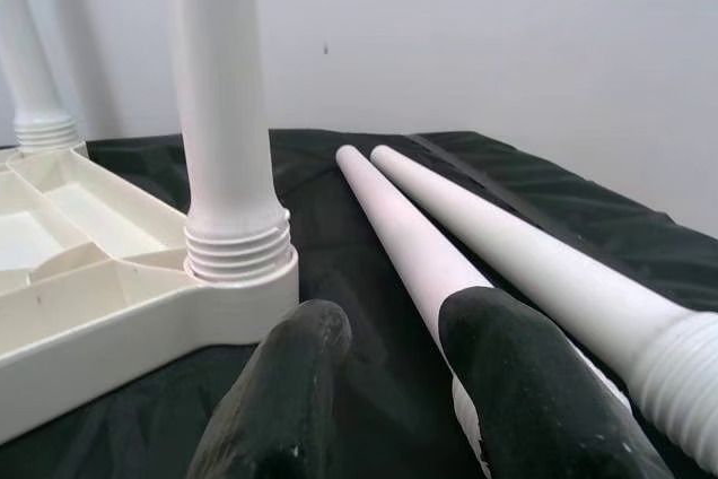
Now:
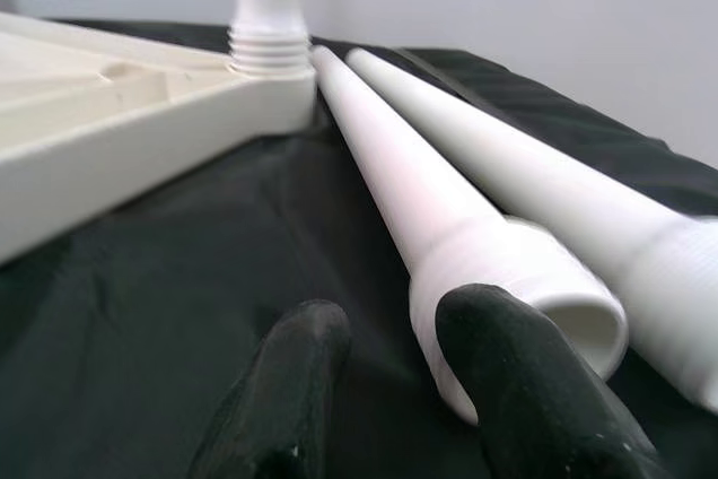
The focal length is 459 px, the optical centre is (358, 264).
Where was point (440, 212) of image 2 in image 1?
hidden
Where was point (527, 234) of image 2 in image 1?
hidden
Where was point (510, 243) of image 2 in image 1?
hidden
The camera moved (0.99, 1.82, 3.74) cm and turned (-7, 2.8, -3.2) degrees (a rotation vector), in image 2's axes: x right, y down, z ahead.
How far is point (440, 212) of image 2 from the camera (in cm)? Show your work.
Match in image 1: hidden, so can't triangulate
Depth: about 13.7 cm
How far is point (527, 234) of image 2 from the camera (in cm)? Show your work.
Match in image 1: hidden, so can't triangulate
Depth: about 11.5 cm
